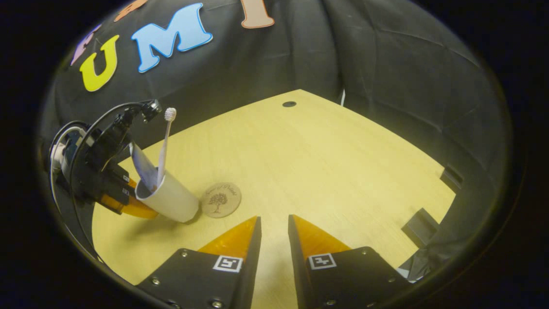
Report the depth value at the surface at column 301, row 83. 72.3 centimeters.
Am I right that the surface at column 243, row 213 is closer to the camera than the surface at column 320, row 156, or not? Yes.
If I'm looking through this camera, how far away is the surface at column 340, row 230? 20.4 centimeters.
